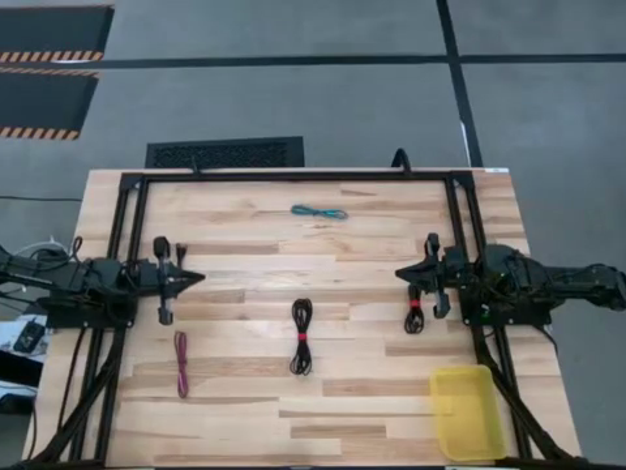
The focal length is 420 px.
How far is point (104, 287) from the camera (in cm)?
78.5
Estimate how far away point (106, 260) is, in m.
0.791
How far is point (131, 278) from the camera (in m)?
0.855
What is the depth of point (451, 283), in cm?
85.5
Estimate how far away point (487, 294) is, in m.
0.907
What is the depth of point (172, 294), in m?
0.855
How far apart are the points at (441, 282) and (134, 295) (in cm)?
63.4
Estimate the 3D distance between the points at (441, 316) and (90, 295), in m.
0.702
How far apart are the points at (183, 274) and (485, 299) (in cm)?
66.8
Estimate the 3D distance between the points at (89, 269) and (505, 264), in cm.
78.1
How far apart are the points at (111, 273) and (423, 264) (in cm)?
62.2
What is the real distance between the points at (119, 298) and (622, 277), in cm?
107.6
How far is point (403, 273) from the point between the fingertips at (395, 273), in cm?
1.7
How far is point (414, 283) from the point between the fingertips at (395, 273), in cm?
4.4
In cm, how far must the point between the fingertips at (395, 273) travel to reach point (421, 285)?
5.9
